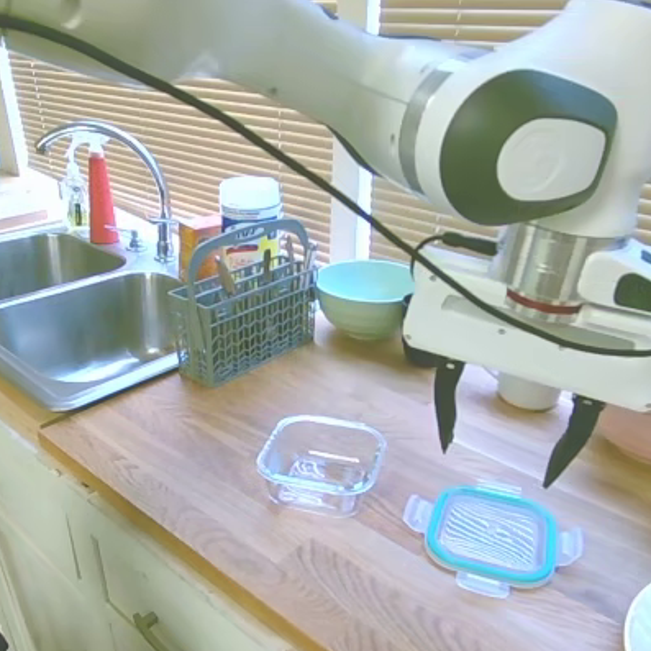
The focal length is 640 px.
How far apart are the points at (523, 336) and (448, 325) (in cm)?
5.8
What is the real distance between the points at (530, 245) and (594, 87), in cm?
10.5
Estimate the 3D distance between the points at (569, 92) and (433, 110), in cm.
7.1
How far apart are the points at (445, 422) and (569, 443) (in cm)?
10.1
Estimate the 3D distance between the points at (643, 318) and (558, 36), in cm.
18.9
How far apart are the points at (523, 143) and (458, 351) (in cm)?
19.9
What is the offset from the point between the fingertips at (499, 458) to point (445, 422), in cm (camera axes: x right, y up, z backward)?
-4.8, 3.2, 0.4
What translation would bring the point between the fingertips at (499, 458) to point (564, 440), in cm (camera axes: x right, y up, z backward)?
3.7, 2.0, 4.8
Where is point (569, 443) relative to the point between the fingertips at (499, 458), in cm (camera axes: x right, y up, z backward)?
4.1, 1.7, 4.9
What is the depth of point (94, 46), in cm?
26.1
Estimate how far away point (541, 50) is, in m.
0.349
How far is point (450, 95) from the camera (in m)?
0.348
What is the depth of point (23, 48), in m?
0.267
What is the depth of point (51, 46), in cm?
26.2
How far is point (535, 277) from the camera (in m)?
0.435
